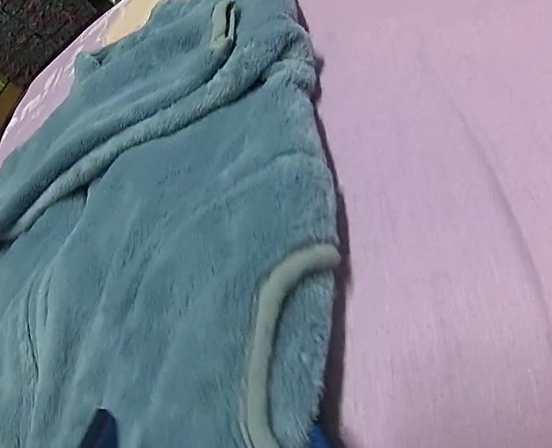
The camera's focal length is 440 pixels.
[request] Out of the point at (251, 298) and the point at (463, 401), which is closer in? Tell me briefly.
[reply] Pretty sure it's the point at (463, 401).
[request] What's the camera's distance to the point at (94, 393)? Tell me briefly.
[reply] 0.152 metres or so.
[request] What is the distance between the point at (353, 348) and the point at (463, 401), measured point to point? Tell me briefly.
[reply] It comes to 0.038 metres.
[request] Which is at a greater distance from the camera, the point at (505, 62) or the point at (188, 360)? Tell me briefly.
[reply] That's the point at (505, 62).
[request] Is the camera more than 0.28 metres away from the point at (409, 335)? Return a boolean.
[reply] false
